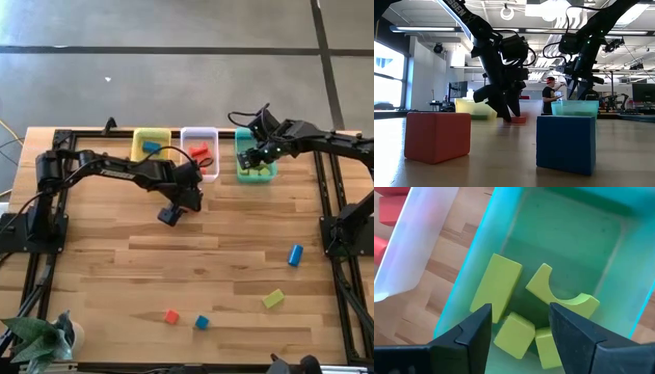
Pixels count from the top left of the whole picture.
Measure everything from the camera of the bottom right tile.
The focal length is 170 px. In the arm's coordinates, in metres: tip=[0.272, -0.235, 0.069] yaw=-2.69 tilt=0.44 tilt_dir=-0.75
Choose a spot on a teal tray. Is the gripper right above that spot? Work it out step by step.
Teal tray: at (628, 265)
Spot straight below the gripper: (527, 301)
Gap right in the picture ≈ 0.094 m
Gap up in the picture ≈ 0.036 m
Picture right, in the arm's axes = (cos(yaw), sin(yaw)) = (cos(-2.69), sin(-2.69)) = (-0.900, -0.436)
Picture up, in the arm's axes = (-sin(yaw), cos(yaw)) = (0.436, -0.900)
Move = gap right × picture right + gap up × picture up = 0.094 × (-0.900, -0.436) + 0.036 × (0.436, -0.900) = (-0.069, -0.073) m
Goal = tip + move = (0.272, -0.235) + (-0.069, -0.073) = (0.203, -0.308) m
Length of the move = √((-0.069)² + (-0.073)²) = 0.100 m
Lined up (within 0.02 m)? 0.100 ≥ 0.02, so no
